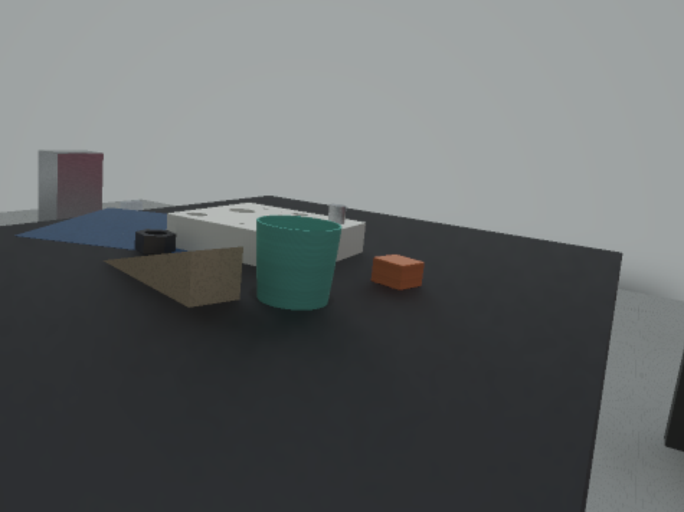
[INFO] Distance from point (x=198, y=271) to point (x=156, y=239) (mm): 181
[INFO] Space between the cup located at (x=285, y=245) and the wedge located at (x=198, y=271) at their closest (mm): 13
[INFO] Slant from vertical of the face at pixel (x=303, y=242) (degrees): 4
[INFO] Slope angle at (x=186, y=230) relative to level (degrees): 90
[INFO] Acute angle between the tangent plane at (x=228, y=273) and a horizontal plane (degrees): 90
